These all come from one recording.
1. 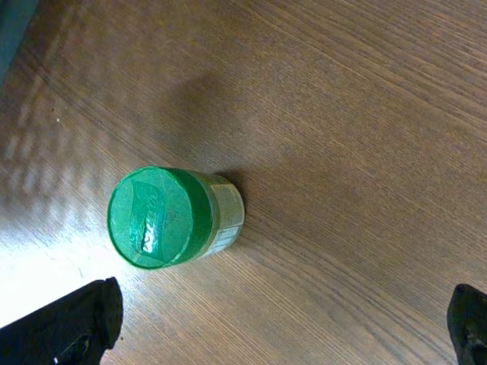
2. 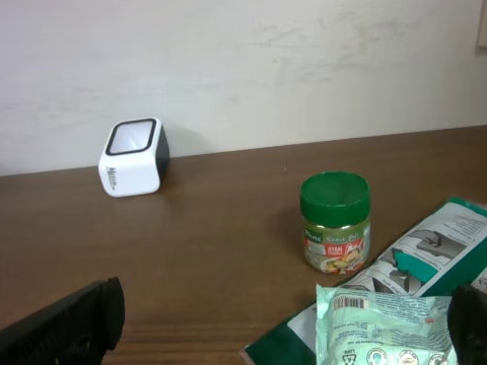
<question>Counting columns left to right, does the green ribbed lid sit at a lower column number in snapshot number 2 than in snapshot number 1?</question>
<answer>No</answer>
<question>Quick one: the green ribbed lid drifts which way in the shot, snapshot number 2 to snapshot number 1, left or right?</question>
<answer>Left</answer>
